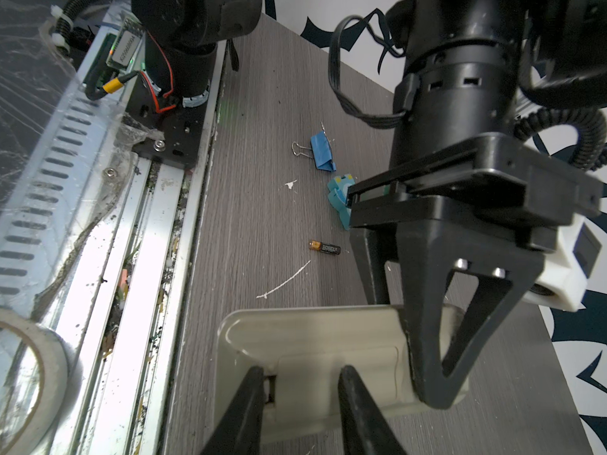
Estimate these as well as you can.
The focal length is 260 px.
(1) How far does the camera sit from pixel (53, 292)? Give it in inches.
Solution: 7.3 in
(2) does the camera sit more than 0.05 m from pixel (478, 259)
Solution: yes
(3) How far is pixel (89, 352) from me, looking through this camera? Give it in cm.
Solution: 18.3 cm
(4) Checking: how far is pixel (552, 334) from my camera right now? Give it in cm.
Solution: 55.4 cm
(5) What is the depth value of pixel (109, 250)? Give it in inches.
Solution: 8.4 in
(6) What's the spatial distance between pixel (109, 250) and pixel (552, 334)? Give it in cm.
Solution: 80.0 cm
